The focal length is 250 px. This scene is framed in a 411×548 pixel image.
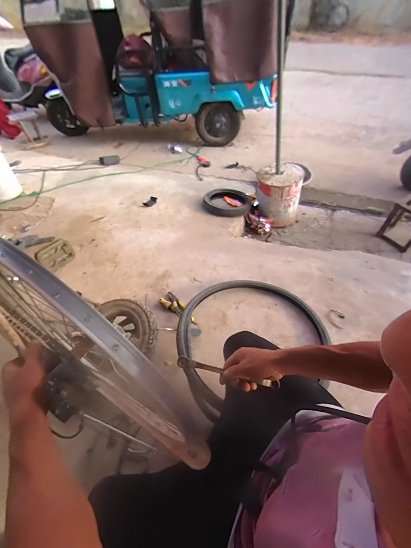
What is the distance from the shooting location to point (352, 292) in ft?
3.80

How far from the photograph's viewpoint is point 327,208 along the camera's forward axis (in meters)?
1.99

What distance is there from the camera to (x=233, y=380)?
542 millimetres

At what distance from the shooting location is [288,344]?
102.1cm

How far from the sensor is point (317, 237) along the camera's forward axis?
6.079 feet

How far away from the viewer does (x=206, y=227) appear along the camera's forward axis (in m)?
1.60

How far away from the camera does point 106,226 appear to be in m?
1.62

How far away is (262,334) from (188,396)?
38.1 cm

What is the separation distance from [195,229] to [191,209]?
221 millimetres

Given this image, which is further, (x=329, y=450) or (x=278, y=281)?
(x=278, y=281)

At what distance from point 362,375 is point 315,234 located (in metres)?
1.59

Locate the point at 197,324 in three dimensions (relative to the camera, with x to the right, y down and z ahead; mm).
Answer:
(-34, 214, 1068)

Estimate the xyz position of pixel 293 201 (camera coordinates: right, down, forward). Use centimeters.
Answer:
(60.4, -49.9, 172.1)

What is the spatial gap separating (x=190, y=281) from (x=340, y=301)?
2.269ft

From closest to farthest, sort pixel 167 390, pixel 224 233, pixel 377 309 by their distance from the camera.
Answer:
pixel 167 390
pixel 377 309
pixel 224 233

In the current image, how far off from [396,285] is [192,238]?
3.475 ft

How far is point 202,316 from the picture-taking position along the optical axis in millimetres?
1084

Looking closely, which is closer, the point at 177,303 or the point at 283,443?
the point at 283,443

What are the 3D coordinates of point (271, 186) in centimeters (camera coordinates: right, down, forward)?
(43.1, -57.8, 164.9)

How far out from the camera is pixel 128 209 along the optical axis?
179.9 centimetres

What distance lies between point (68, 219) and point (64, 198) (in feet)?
1.28

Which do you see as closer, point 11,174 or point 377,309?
point 377,309

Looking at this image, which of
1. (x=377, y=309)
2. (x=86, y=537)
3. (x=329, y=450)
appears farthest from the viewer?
(x=377, y=309)
